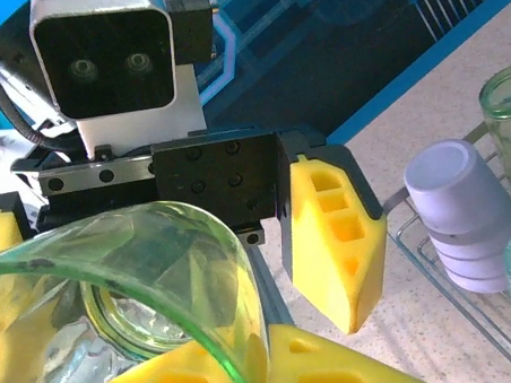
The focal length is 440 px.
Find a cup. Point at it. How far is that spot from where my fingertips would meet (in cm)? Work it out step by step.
Where the fingertips would meet: at (261, 348), depth ~ 9.3 cm
Cup: at (470, 216), depth ~ 34.5 cm
Ahead = object depth - fingertip depth = 34.5 - 9.3 = 25.2 cm
Right of the fingertips ~ 16.8 cm
Down from the fingertips ~ -0.9 cm
Straight-line distance = sqrt(ahead**2 + right**2 + down**2) = sqrt(25.2**2 + 16.8**2 + (-0.9)**2) = 30.3 cm
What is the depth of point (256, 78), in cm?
76.7
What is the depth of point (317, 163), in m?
0.168
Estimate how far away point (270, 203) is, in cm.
20.1
